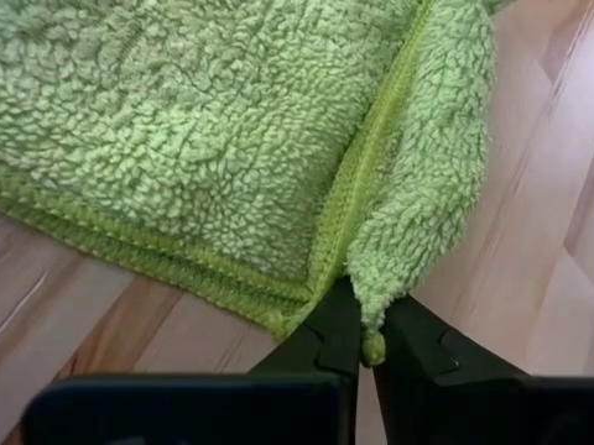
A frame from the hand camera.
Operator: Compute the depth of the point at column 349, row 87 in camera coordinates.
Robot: 11.5 centimetres.
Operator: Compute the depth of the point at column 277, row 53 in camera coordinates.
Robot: 10.9 centimetres.
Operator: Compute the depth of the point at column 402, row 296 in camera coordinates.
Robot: 8.9 centimetres.
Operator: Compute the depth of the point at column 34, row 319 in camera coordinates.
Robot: 9.1 centimetres.
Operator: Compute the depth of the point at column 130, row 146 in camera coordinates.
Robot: 9.4 centimetres.
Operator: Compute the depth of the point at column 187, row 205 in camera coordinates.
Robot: 9.9 centimetres.
